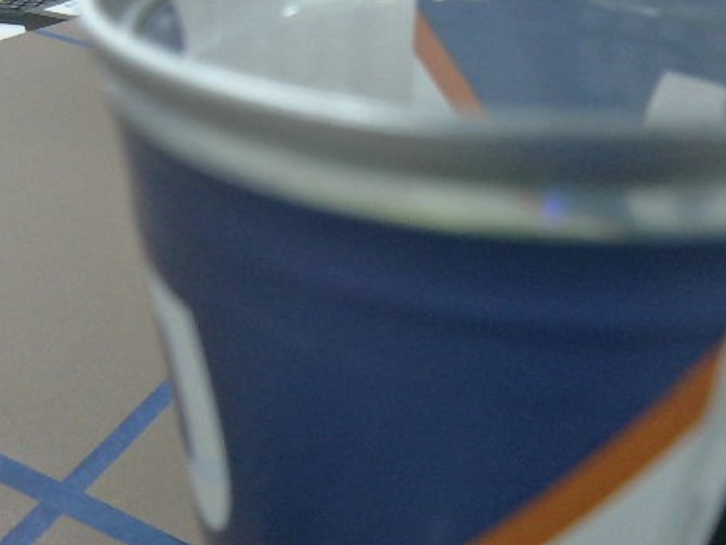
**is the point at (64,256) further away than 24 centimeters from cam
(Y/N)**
Y

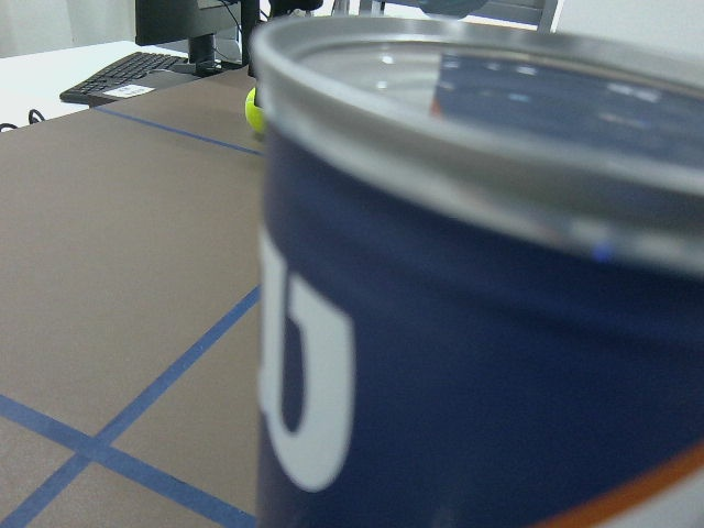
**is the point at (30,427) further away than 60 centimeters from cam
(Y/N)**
N

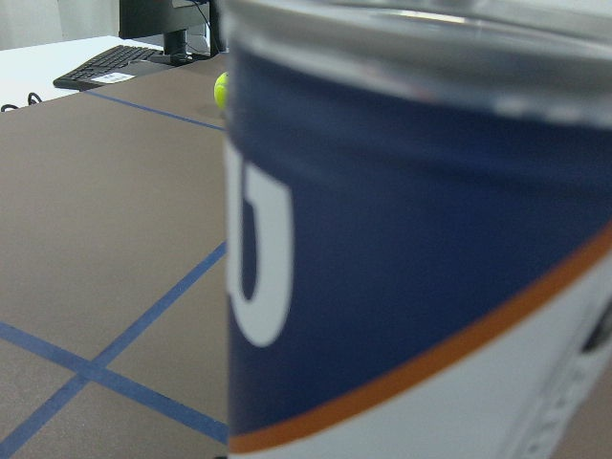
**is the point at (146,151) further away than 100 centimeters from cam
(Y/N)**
N

